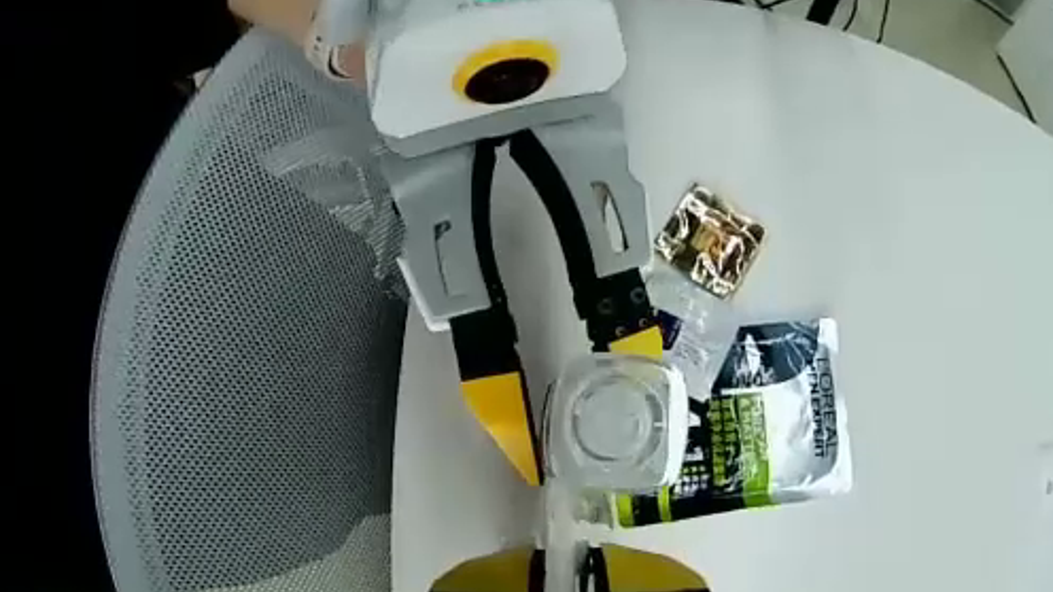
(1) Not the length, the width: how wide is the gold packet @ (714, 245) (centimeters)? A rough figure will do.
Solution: 6 centimeters.
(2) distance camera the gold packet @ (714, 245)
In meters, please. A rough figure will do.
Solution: 0.28 meters.
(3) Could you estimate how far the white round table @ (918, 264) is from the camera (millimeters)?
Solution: 275 millimeters.
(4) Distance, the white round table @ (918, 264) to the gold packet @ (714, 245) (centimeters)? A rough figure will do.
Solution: 18 centimeters.
